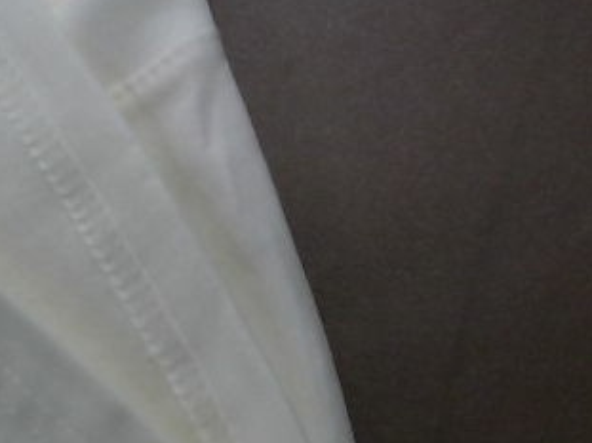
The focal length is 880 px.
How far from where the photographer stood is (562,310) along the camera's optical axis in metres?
0.161

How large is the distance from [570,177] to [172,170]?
0.073 m

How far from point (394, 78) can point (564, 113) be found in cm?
3.1

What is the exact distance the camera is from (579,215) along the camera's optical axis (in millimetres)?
164

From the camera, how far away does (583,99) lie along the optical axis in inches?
6.60

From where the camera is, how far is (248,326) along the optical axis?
162 mm

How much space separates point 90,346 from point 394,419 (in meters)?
0.058

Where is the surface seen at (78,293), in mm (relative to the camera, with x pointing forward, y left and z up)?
(164, 41, -14)

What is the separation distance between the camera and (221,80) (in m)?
0.173

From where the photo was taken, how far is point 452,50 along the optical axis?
17.1 cm

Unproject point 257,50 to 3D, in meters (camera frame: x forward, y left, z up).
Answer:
(0.174, 0.008, 0.033)

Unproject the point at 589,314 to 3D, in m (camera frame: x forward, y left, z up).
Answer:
(0.160, -0.051, -0.017)

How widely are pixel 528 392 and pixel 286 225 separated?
0.173ft

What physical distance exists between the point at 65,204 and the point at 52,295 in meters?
0.018

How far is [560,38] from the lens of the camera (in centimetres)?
17.0

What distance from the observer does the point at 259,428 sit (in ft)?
0.514

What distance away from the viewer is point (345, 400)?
0.526ft
